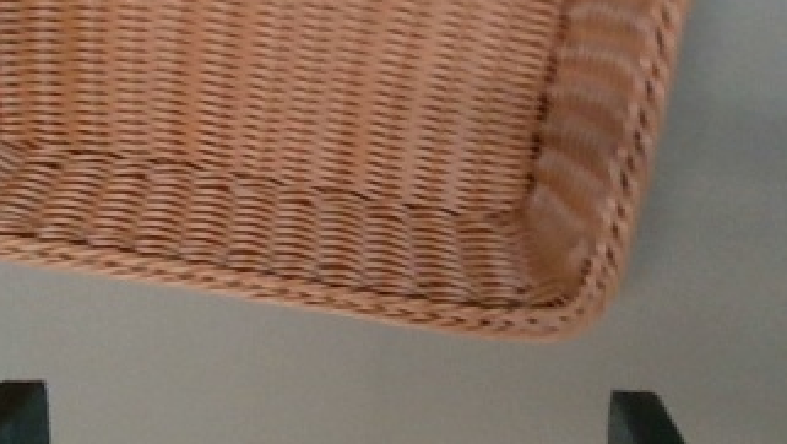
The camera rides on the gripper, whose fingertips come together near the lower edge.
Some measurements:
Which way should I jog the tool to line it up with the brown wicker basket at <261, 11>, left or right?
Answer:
The answer is left.
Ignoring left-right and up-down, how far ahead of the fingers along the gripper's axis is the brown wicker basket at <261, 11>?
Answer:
30.1 centimeters from the fingertips.
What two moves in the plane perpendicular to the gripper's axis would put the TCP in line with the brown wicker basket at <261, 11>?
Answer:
The gripper should go 5.2 centimeters left and 7.0 centimeters up.
